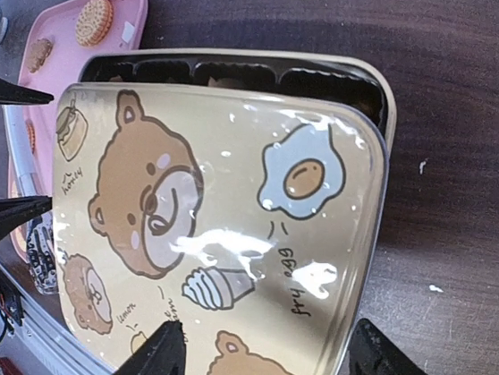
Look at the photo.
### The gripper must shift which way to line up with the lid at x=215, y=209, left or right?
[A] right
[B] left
[B]

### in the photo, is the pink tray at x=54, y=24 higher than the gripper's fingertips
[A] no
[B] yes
[B]

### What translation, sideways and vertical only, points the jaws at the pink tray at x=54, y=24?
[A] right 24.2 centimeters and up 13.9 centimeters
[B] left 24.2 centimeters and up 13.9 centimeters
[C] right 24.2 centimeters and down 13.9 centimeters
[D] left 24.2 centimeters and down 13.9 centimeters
[B]

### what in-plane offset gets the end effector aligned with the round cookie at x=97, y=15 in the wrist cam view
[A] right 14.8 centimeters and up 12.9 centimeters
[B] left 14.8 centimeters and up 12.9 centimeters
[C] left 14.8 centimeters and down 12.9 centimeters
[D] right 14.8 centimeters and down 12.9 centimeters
[B]

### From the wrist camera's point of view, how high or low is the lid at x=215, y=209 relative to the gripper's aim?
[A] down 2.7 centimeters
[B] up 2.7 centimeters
[B]

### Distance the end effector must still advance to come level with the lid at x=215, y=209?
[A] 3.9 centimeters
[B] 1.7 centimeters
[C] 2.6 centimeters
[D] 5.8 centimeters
[A]

